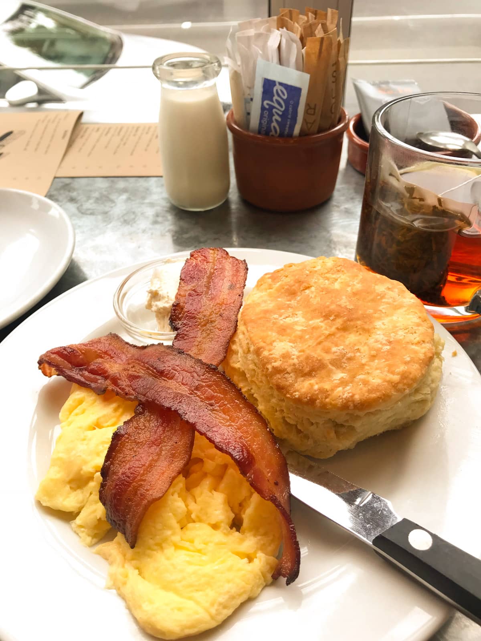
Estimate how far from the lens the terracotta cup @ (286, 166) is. Maybe 429 millimetres.
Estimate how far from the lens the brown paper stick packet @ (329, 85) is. Maybe 400 millimetres.
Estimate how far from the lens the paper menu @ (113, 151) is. Maybe 537 millimetres.
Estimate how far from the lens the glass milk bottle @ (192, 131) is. Maybe 427 millimetres.
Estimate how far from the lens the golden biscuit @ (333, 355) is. Maybe 298 millimetres.
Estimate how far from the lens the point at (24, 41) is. Maybe 647 millimetres.
